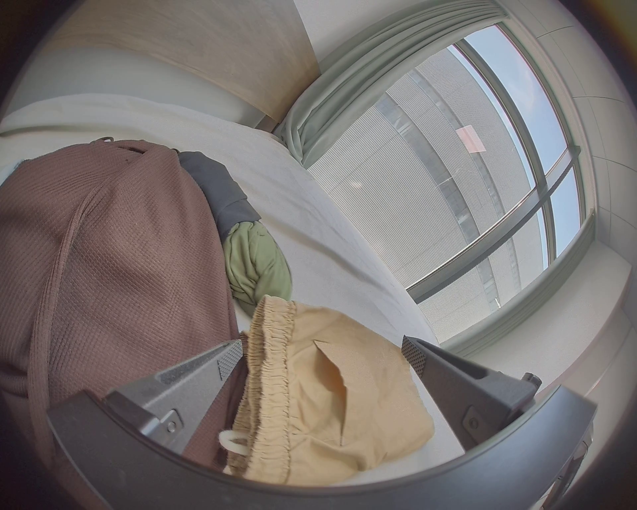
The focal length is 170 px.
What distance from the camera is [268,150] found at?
0.604 metres

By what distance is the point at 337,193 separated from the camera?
1147 mm

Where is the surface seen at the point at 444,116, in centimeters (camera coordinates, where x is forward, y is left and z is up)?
(79.6, -85.3, 94.0)

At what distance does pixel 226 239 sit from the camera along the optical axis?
0.175m

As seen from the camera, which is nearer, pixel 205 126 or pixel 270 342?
pixel 270 342

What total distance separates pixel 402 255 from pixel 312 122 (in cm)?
111.4

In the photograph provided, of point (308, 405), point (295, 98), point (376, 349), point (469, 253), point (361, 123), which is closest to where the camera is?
point (308, 405)

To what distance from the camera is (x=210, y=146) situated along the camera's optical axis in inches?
11.98

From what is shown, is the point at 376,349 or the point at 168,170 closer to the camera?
the point at 168,170

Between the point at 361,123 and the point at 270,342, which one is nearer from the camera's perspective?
the point at 270,342

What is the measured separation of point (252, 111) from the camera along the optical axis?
694 millimetres

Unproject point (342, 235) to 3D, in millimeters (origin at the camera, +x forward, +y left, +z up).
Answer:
(653, -92, 75)

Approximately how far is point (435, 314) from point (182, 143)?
185.5 centimetres

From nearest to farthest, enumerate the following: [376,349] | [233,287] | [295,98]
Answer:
1. [233,287]
2. [376,349]
3. [295,98]

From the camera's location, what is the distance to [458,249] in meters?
1.173

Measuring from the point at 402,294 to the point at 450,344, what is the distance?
1008 mm

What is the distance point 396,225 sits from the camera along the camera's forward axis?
1.179 m

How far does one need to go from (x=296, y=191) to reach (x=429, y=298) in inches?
53.46

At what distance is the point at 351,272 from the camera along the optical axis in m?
0.496

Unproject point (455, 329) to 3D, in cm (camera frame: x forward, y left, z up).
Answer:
(133.0, -134.1, -72.6)

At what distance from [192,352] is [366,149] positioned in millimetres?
1249

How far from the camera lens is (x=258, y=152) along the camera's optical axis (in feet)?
1.660

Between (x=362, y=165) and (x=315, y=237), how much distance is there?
0.871 m
